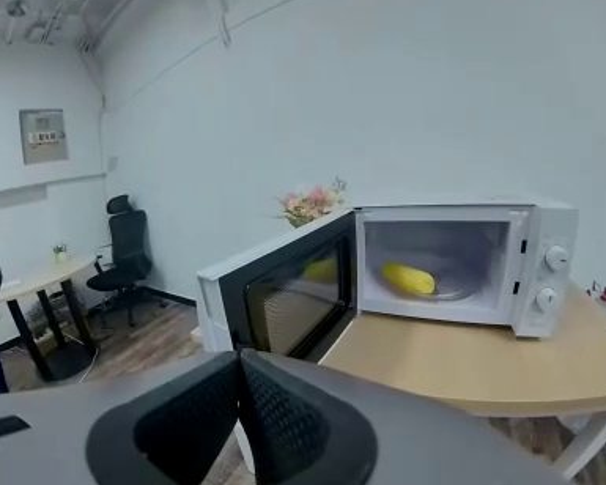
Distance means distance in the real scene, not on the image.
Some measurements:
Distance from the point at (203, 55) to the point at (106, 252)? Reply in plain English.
Roughly 2.19m in a straight line.
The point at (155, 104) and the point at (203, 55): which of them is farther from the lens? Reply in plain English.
Probably the point at (155, 104).
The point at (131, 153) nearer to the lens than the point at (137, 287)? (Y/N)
Y
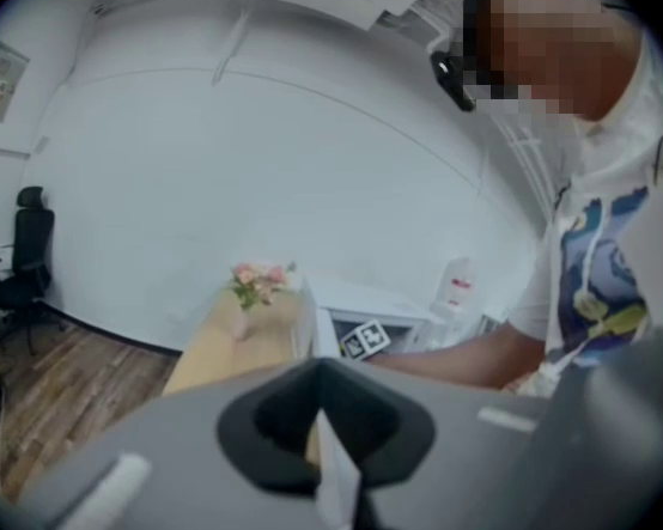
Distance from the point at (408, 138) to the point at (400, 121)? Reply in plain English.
Roughly 0.15m in a straight line.
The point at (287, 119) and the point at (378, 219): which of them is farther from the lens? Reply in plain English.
Probably the point at (378, 219).
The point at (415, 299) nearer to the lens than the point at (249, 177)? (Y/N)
N
